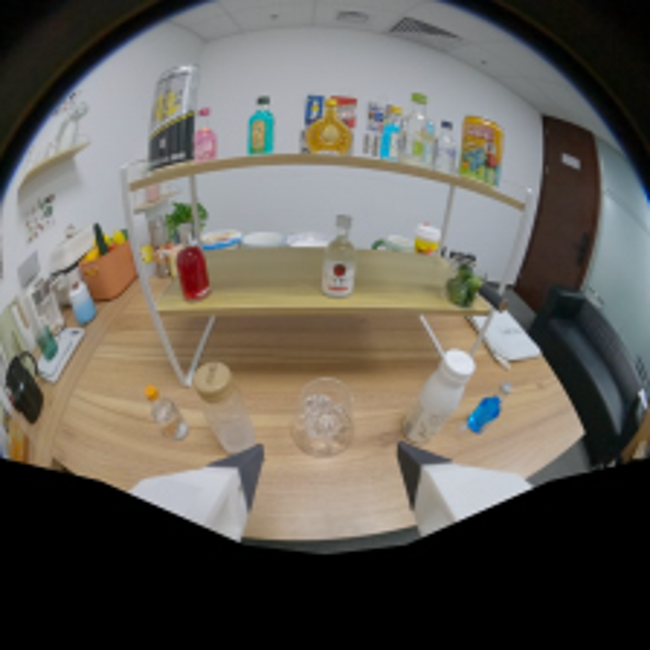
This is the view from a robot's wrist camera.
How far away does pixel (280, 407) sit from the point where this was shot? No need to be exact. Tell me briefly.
Maybe 36 cm.
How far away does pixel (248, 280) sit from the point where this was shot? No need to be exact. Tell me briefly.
Maybe 34 cm.
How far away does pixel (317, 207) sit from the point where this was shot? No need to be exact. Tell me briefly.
Maybe 191 cm.
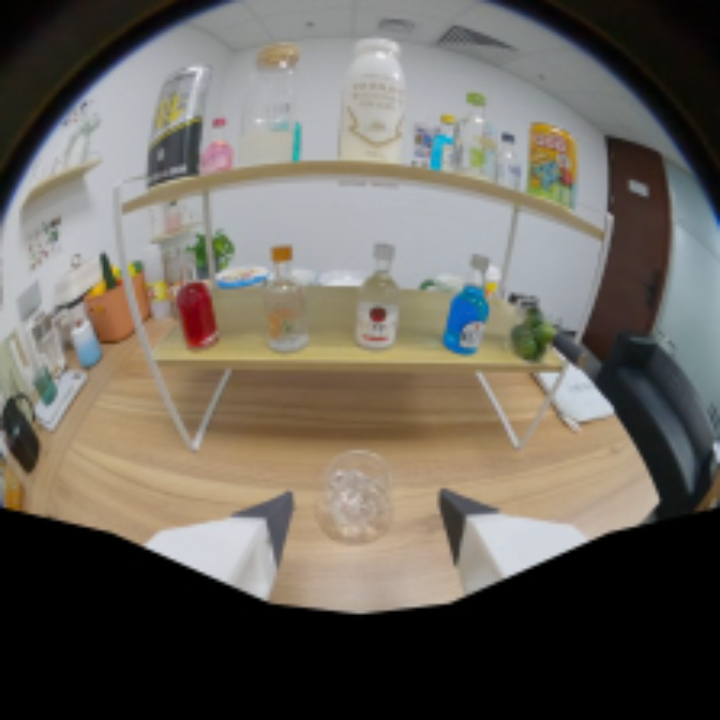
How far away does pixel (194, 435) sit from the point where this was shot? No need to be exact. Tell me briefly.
Maybe 36 cm.
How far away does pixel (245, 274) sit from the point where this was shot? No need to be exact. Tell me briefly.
Maybe 63 cm.
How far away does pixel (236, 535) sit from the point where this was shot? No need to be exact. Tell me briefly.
Maybe 8 cm.
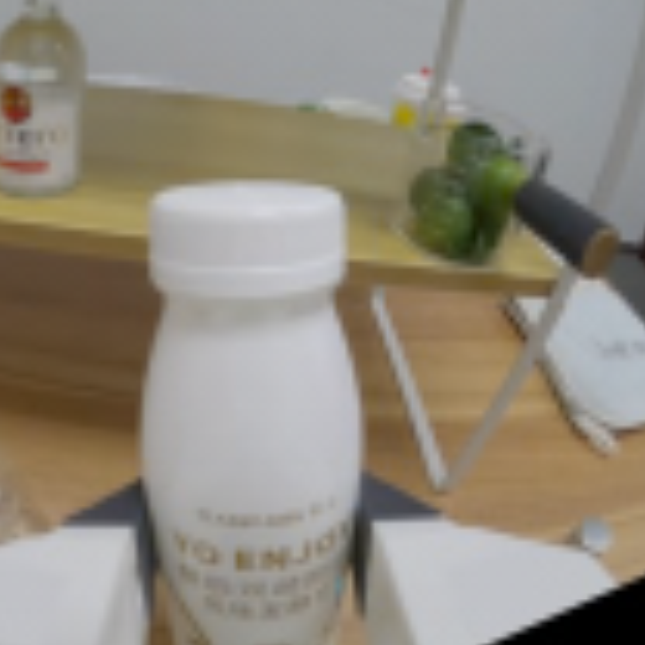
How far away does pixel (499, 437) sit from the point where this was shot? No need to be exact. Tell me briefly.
Maybe 38 cm.
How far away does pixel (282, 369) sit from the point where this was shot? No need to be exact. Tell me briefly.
Maybe 9 cm.
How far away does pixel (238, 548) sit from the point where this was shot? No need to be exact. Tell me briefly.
Maybe 10 cm.
